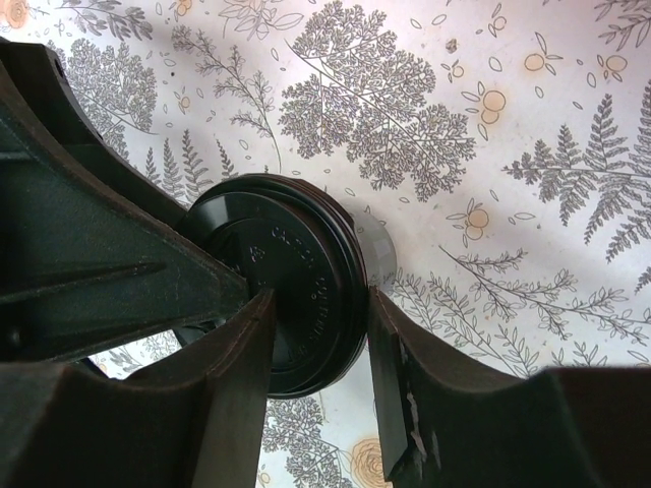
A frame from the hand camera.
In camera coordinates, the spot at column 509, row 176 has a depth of 8.0 inches.
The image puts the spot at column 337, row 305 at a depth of 5.6 inches.
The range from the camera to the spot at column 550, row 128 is 7.6 inches.
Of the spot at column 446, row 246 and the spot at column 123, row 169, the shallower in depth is the spot at column 123, row 169.
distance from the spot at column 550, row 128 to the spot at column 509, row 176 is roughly 1.1 inches
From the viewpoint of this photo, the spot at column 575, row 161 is 7.5 inches away.
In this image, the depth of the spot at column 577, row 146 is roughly 7.4 inches.
